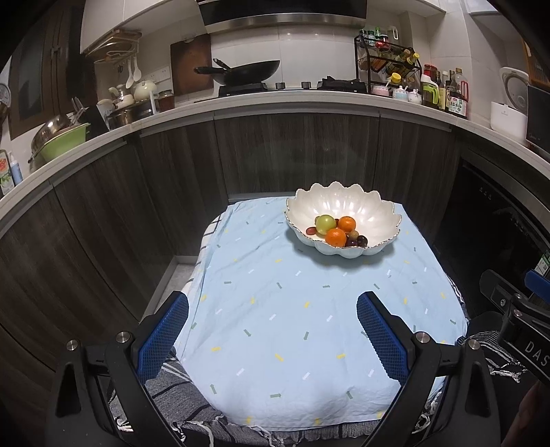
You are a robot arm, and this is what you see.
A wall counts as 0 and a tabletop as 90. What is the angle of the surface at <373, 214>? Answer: 41°
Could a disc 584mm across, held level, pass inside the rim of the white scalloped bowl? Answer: no
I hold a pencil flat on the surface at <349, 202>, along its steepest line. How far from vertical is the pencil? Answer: 44°
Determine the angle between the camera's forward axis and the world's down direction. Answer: 56°
